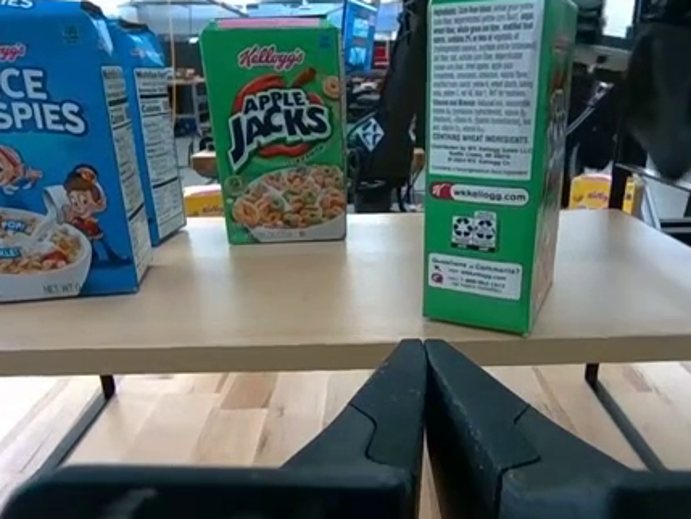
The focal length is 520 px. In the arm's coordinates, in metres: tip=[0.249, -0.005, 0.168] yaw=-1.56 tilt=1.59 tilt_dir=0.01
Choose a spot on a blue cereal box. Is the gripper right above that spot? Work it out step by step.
Blue cereal box: at (139, 50)
Spot straight below the gripper: (429, 512)
Error right in the image ≈ -0.141 m
Error up in the image ≈ 0.208 m
Image right, in the arm's axes = (cos(yaw), sin(yaw)) = (cos(-1.56), sin(-1.56)) = (0.011, -1.000)
Image up, in the arm's axes = (-sin(yaw), cos(yaw)) = (1.000, 0.011)
Move = error right * image right + error up * image up = -0.141 * (0.011, -1.000) + 0.208 * (1.000, 0.011) = (0.206, 0.143) m
Goal = tip + move = (0.249, -0.005) + (0.206, 0.143) = (0.455, 0.138) m
Length of the move = sqrt(0.206^2 + 0.143^2) = 0.251 m
Lined up (within 0.02 m)? 0.251 >= 0.02, so no
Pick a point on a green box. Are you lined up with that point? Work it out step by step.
Green box: at (271, 58)
Spot straight below the gripper: (429, 512)
Error right in the image ≈ -0.068 m
Error up in the image ≈ 0.201 m
Image right, in the arm's axes = (cos(yaw), sin(yaw)) = (cos(-1.56), sin(-1.56)) = (0.011, -1.000)
Image up, in the arm's axes = (-sin(yaw), cos(yaw)) = (1.000, 0.011)
Move = error right * image right + error up * image up = -0.068 * (0.011, -1.000) + 0.201 * (1.000, 0.011) = (0.200, 0.070) m
Goal = tip + move = (0.249, -0.005) + (0.200, 0.070) = (0.449, 0.065) m
Length of the move = sqrt(0.200^2 + 0.070^2) = 0.212 m
Lined up (within 0.02 m)? 0.212 >= 0.02, so no
